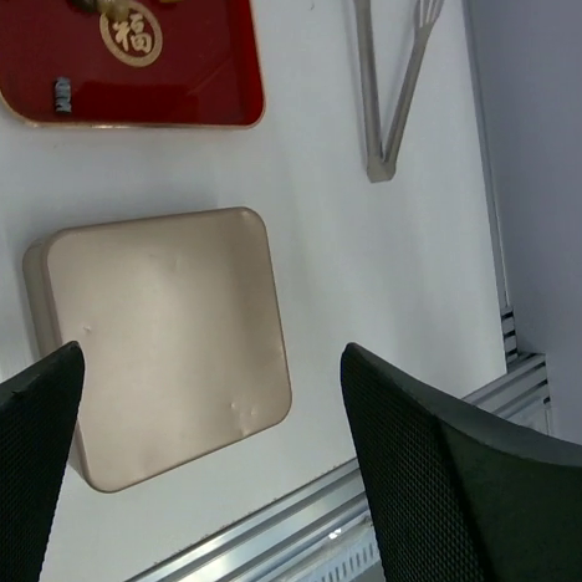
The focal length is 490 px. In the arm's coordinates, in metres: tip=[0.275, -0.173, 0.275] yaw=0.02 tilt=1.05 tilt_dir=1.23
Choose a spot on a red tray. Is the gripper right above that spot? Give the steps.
Red tray: at (187, 70)
Where the gripper would land: (39, 337)
Error right in the picture ≈ 0.121 m
Error up in the picture ≈ 0.238 m
Picture right, in the arm's axes = (cos(yaw), sin(yaw)) = (cos(0.02), sin(0.02)) = (1.000, 0.020)
Picture up, in the arm's axes = (-sin(yaw), cos(yaw)) = (-0.020, 1.000)
Move = error right × picture right + error up × picture up = 0.121 × (1.000, 0.020) + 0.238 × (-0.020, 1.000) = (0.116, 0.240) m
Target = tip + move = (0.275, -0.173) + (0.116, 0.240) = (0.391, 0.067) m
Length of the move = √(0.116² + 0.240²) = 0.267 m
Lined up (within 0.02 m)? 0.267 ≥ 0.02, so no
